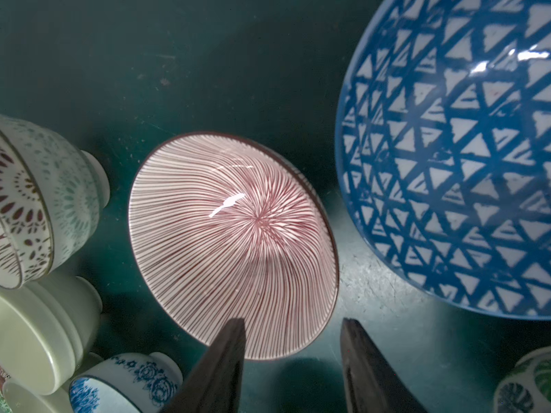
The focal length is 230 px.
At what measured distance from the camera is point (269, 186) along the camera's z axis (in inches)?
5.70

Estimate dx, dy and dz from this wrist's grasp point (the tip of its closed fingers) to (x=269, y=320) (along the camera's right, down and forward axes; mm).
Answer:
(-7, 14, 44)

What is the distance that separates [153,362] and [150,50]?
25.2cm

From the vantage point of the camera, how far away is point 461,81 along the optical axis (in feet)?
0.36

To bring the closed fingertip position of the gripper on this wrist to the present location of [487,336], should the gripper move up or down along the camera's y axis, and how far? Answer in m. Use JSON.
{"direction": "down", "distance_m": 0.027}

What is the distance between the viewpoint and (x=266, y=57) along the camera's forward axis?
0.14 meters

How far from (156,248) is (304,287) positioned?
9.1 centimetres

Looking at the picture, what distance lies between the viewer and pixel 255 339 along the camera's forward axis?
5.38 inches

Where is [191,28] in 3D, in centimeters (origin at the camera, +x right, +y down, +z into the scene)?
(-5.4, -10.7, 15.0)

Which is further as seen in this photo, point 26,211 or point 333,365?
point 333,365

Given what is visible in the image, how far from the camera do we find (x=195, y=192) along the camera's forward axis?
14.3 centimetres

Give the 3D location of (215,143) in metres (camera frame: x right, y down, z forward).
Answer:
(-0.030, -0.030, 0.119)

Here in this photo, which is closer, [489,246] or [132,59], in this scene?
[489,246]

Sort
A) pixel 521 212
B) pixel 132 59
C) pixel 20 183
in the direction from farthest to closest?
1. pixel 132 59
2. pixel 20 183
3. pixel 521 212

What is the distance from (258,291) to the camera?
15.2cm

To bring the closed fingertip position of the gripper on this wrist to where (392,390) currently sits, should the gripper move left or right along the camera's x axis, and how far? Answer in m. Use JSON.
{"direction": "right", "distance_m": 0.026}

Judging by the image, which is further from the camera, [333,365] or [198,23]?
[333,365]

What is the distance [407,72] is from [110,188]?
0.24 meters

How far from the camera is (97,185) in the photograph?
0.19 metres

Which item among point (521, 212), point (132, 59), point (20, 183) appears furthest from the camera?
point (132, 59)

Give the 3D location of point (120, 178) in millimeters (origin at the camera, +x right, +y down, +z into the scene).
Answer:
(-137, -24, 208)

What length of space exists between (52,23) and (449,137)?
0.29 metres

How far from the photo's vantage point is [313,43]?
129mm

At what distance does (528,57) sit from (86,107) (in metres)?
0.29

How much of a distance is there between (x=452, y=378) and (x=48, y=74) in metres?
0.39

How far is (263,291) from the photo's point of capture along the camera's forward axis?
151 millimetres

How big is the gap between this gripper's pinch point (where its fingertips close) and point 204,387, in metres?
0.04
